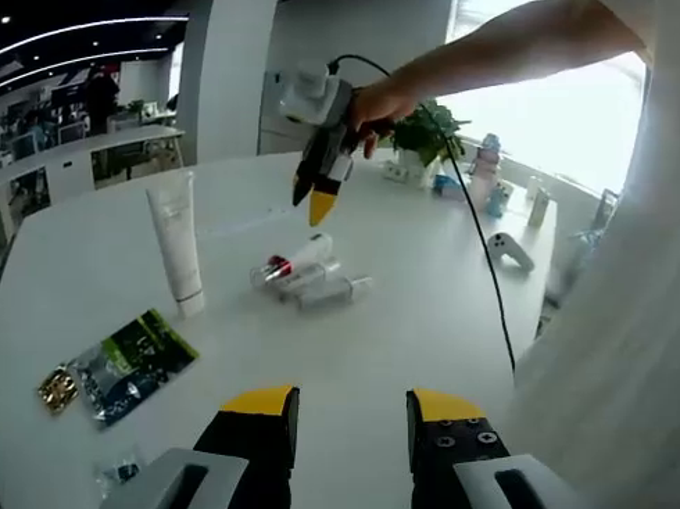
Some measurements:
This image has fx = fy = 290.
Is the spot at pixel (186, 71) nearer to the camera than the spot at pixel (254, 271), or the other way round?
=> The spot at pixel (254, 271)
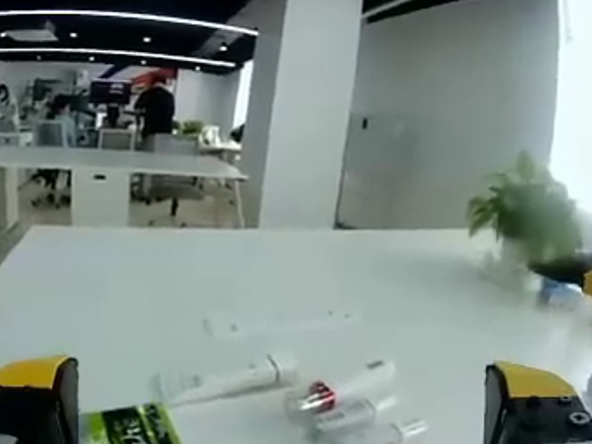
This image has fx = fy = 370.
Is the spot at pixel (411, 180) nearer to the camera than the spot at pixel (568, 108), or the other way round?
=> The spot at pixel (568, 108)
